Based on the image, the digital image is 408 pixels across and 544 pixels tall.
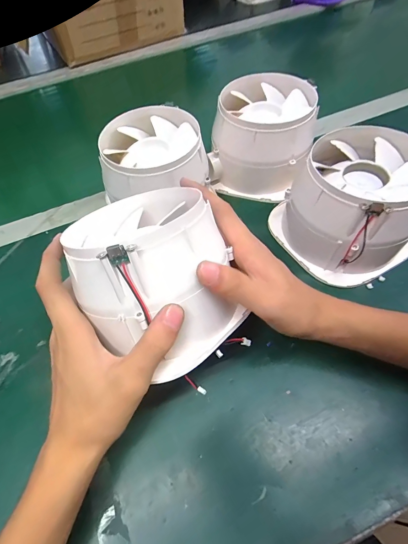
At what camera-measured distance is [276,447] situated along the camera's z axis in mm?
252

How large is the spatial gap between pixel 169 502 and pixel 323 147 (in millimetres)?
363

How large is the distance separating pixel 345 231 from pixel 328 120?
30.7cm

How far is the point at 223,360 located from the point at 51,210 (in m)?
0.308

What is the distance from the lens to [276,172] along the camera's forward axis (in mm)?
395

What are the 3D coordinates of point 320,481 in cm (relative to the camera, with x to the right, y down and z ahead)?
(8.7, 15.9, 23.8)

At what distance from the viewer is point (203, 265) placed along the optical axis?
200mm

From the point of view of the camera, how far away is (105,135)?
34.0 centimetres

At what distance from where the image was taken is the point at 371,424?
261 millimetres

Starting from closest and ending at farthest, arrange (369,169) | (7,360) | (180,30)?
1. (7,360)
2. (369,169)
3. (180,30)

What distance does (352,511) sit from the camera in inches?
8.95

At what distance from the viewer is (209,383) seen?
0.277 metres

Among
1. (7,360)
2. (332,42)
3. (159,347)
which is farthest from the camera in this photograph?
(332,42)

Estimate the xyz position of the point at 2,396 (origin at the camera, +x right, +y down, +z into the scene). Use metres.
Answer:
(-0.191, 0.117, 0.269)

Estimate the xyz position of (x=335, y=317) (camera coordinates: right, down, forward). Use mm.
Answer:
(100, 35, 243)

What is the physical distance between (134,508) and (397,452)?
8.17 inches

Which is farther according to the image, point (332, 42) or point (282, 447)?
point (332, 42)

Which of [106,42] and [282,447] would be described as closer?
[282,447]

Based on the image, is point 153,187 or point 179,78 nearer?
point 153,187

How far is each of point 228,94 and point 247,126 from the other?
3.08 inches

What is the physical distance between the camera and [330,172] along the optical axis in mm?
324

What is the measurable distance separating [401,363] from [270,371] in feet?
0.338

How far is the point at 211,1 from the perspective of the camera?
844mm
